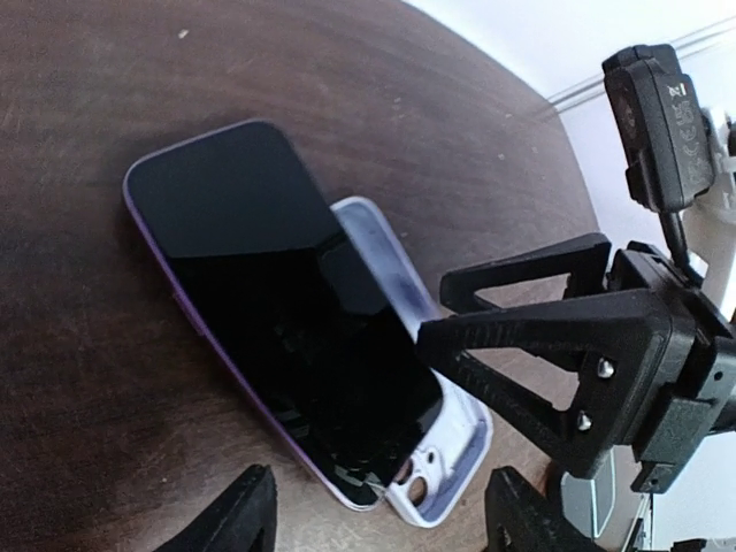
- What distance is there between point (280, 133) and point (660, 516) in cm? Round it.
- 88 centimetres
- Which is further off, point (362, 344) or point (592, 154)?
- Point (592, 154)
- Distance of point (534, 216) from the lens in cm? Round it.
- 35 centimetres
- Work out how far point (86, 253) is from the camera's viewpoint. In cm, please. Round it.
- 10 centimetres
- distance camera point (229, 245)
In cm, please. Round it.
- 12 centimetres
- Point (229, 245) is how far from point (592, 154) in cm? Round it.
- 69 centimetres
